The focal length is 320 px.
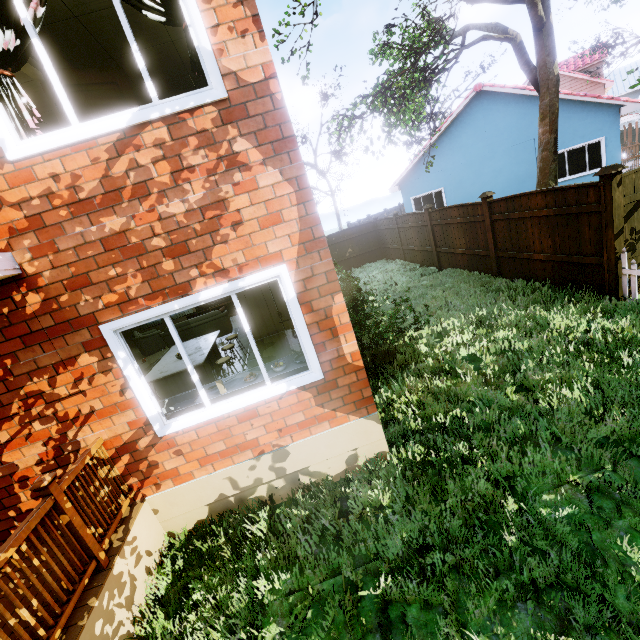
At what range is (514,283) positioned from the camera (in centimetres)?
824

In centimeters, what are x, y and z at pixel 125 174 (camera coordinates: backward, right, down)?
(-300, -182, -136)

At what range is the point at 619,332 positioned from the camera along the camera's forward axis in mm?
5109

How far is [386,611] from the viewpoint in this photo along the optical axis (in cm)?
266

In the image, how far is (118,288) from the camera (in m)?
3.23

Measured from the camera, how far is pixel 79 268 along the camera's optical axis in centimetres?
313

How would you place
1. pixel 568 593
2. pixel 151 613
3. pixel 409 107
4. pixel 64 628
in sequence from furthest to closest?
pixel 409 107 > pixel 151 613 > pixel 64 628 > pixel 568 593

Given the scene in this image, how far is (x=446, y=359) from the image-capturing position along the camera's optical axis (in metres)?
6.17

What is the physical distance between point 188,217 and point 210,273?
578 mm

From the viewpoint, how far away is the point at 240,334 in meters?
9.69

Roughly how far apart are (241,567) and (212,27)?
5.21m

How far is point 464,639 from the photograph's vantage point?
7.84 feet

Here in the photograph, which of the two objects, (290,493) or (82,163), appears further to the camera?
(290,493)

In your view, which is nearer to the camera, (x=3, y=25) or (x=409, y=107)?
(x=3, y=25)

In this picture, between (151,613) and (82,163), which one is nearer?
(82,163)

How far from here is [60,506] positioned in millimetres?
2809

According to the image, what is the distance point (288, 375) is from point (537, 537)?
2753mm

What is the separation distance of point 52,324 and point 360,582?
3892mm

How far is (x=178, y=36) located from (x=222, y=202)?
164 inches

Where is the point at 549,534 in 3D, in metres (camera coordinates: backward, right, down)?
(-2.83, 2.03, 1.90)

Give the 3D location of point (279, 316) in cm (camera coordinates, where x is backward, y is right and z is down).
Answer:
(-852, -108, -9)

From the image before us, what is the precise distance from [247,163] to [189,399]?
298 centimetres

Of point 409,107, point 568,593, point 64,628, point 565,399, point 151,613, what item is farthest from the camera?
point 409,107
